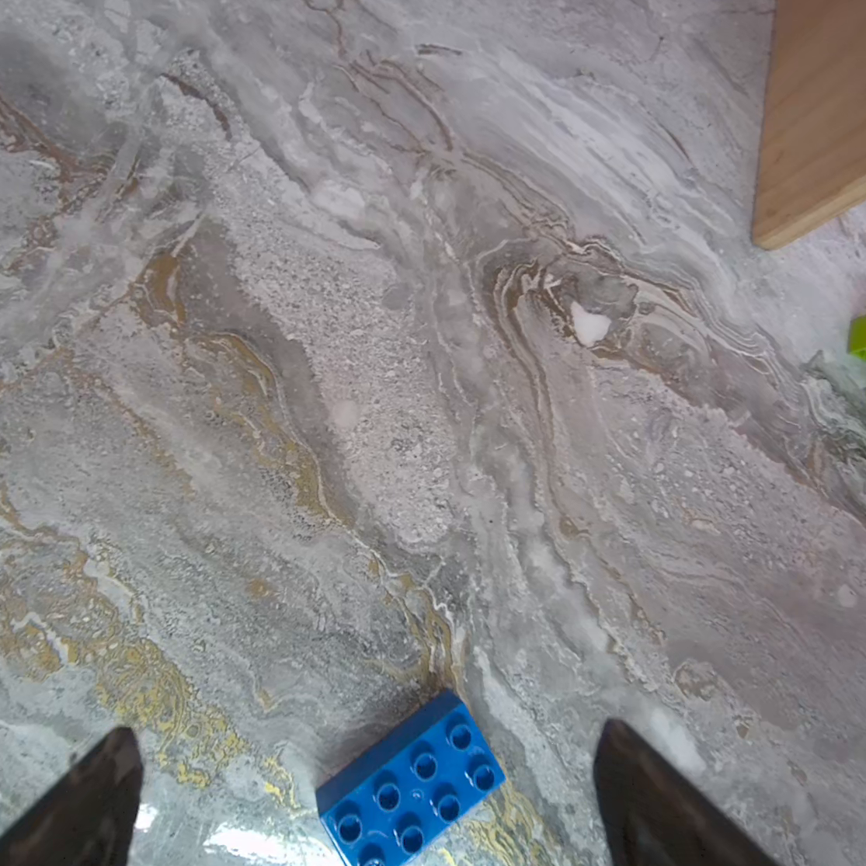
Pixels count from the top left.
### left or right of the gripper, the blue brick seen at x=430, y=772?
right

### how far in front of the tool tip is the blue brick seen at x=430, y=772, along the approach
(in centimeters)
5.7

